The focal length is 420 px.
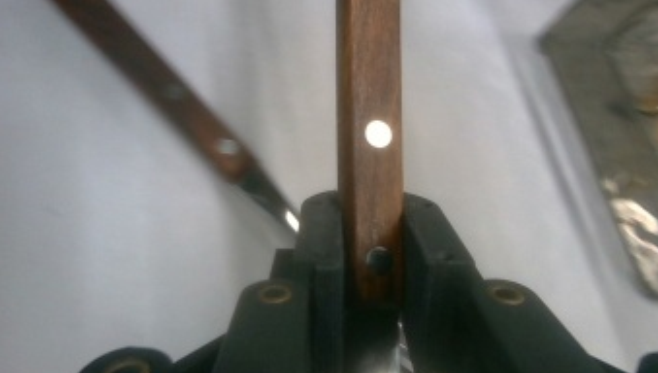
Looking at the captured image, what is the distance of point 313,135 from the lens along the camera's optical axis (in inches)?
6.60

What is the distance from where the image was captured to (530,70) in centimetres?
22.4

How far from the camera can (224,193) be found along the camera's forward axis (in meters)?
0.147

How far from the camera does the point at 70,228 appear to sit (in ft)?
0.419

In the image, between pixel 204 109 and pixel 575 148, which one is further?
pixel 575 148

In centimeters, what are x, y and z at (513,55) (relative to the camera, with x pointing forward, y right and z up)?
(22.5, 9.8, 7.0)

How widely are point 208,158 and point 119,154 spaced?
0.030m

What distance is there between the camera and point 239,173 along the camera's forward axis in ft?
0.472

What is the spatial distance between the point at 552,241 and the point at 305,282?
152 mm

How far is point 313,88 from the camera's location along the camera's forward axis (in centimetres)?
17.7

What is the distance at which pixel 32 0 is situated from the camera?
15.3 cm

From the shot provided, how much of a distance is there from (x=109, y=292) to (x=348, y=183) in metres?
0.083

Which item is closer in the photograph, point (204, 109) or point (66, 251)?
point (66, 251)

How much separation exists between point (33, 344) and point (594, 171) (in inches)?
9.27

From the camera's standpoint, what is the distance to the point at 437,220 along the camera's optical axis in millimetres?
87

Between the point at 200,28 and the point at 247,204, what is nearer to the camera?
the point at 247,204

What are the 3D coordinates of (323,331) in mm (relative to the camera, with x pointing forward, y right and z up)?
(71, -1, -25)

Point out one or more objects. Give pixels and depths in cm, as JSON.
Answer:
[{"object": "rivet", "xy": [379, 133], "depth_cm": 8.9}]
